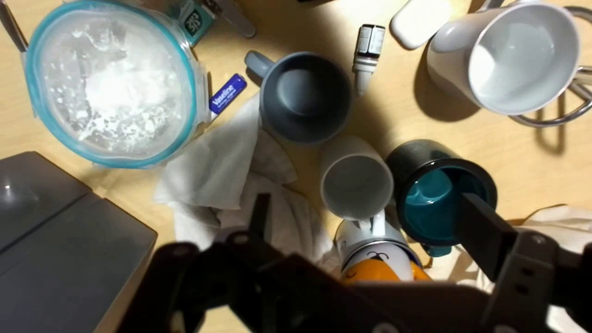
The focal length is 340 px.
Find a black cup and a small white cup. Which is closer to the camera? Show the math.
Black cup: at (430, 200), depth ≈ 44.2 cm
Small white cup: at (504, 51), depth ≈ 35.7 cm
Compare the depths: 35.7 < 44.2
Closer to the camera: small white cup
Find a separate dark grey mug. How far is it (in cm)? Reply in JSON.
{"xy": [305, 107], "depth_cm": 40.4}
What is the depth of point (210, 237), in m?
0.474
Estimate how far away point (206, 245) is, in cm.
47.6
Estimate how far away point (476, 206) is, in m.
0.141
